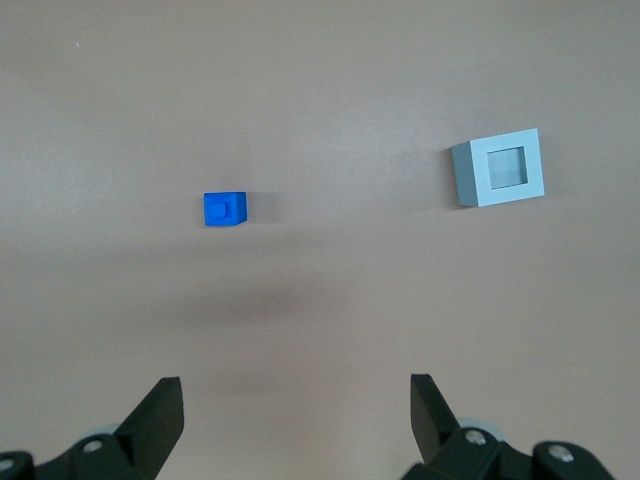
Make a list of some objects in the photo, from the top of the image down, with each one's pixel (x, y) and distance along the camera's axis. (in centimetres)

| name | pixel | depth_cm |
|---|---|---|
| light blue square block | [507, 167] | 52.1 |
| small blue block | [223, 208] | 52.4 |

